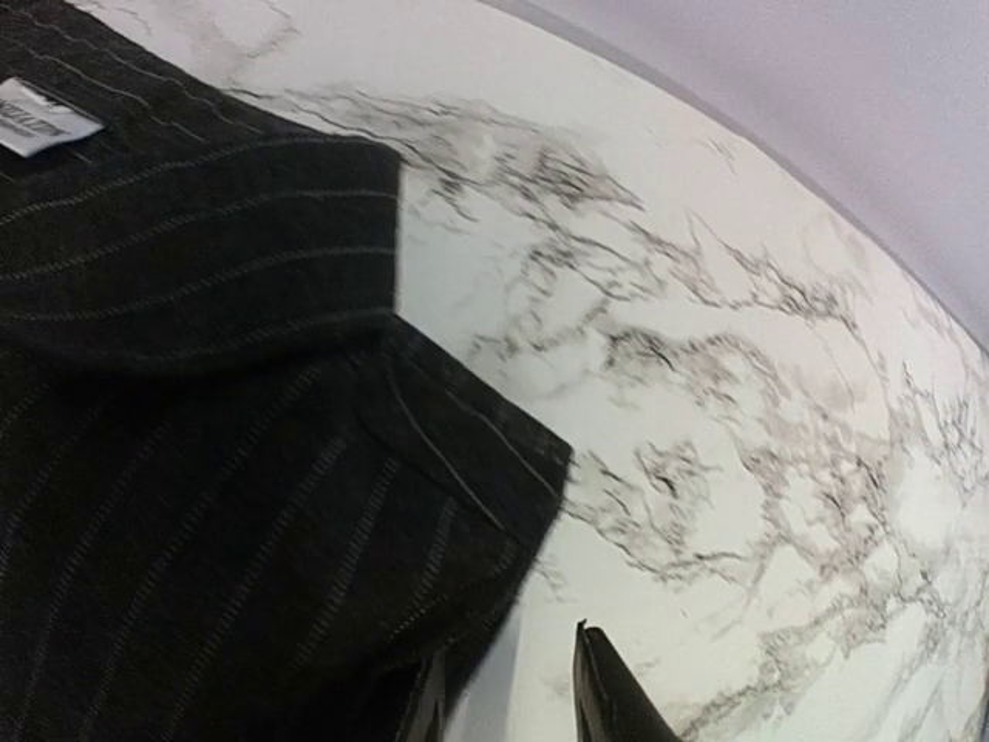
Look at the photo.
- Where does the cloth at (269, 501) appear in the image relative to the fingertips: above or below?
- Above
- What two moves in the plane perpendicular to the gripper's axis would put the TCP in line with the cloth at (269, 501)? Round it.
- Left by 4 centimetres / up by 3 centimetres
